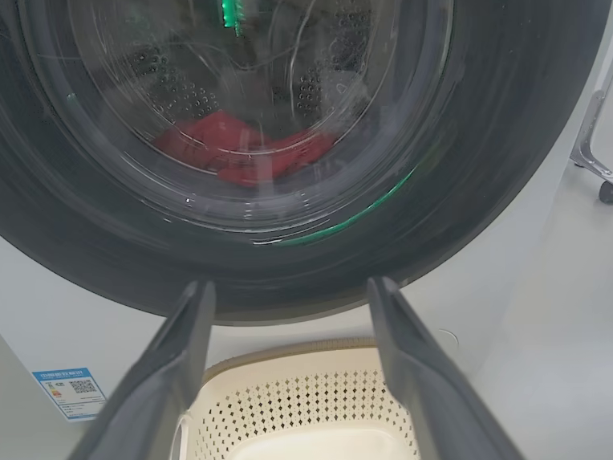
**How far does the camera sit from pixel (392, 217)?
1) 34.9cm
2) 50.4cm**
1

**How far does the camera sit from pixel (493, 229)?
1) 40.8cm
2) 18.6cm**
1

**How far does the camera sit from pixel (526, 9)?
1) 12.0cm
2) 26.3cm**
2

**How far does the camera sit from pixel (384, 436)?
1) 46.0cm
2) 25.2cm**
1

**How far does the camera sit from pixel (451, 222)?
1) 22.3cm
2) 52.5cm
3) 34.2cm**
3

**How far does the camera sit from pixel (291, 260)?
1) 55.2cm
2) 23.1cm
3) 85.3cm
4) 35.7cm**
4

**How much distance separates the camera from pixel (568, 283)?
1) 255.7cm
2) 450.4cm
3) 145.1cm
4) 82.4cm**
4

